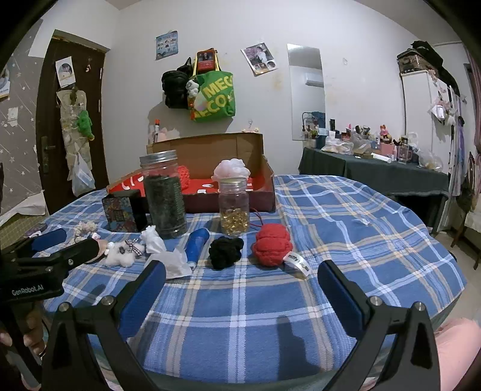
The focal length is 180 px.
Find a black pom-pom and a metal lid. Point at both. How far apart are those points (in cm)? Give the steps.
Black pom-pom: at (224, 251), depth ≈ 18.8 cm
Metal lid: at (167, 155), depth ≈ 22.4 cm
Difference across the image ≈ 14.0 cm
Depth difference = 22.4 - 18.8 = 3.6 cm
Distance = sqrt(difference across the image^2 + depth difference^2) = sqrt(14.0^2 + 3.6^2) = 14.5 cm
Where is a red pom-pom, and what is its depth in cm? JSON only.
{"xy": [273, 244], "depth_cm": 19.4}
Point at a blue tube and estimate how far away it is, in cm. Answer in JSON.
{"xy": [197, 239], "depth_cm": 23.1}
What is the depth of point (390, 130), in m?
1.235
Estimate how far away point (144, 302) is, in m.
0.076
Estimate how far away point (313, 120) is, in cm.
127.4
